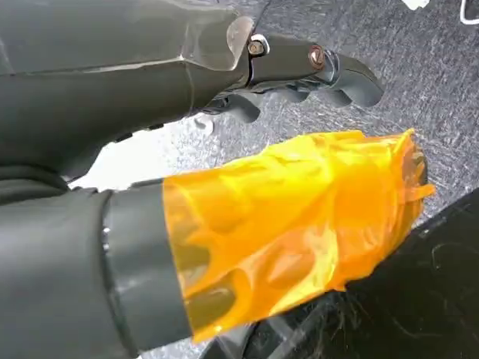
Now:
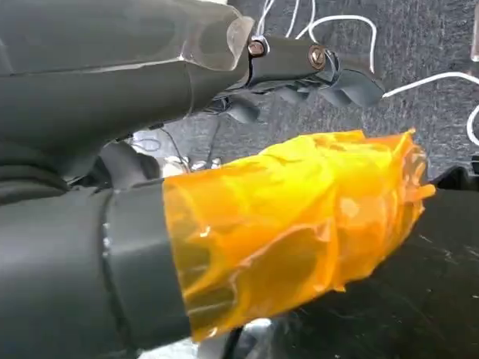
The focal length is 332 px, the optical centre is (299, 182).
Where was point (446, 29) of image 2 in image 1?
out of view
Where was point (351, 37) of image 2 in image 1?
out of view
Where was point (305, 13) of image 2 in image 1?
out of view
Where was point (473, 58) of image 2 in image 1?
out of view
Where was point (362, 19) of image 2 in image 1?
out of view
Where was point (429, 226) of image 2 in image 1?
out of view
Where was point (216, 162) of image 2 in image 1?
hidden
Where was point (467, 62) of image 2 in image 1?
out of view
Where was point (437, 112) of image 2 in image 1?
out of view
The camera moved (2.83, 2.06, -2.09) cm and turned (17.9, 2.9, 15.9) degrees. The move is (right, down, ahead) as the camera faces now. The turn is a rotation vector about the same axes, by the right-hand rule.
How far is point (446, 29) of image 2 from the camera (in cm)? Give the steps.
Match in image 1: out of view, so can't triangulate
Estimated depth ≈ 60.2 cm
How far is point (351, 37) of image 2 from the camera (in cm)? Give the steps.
Match in image 1: out of view, so can't triangulate
Estimated depth ≈ 75.3 cm
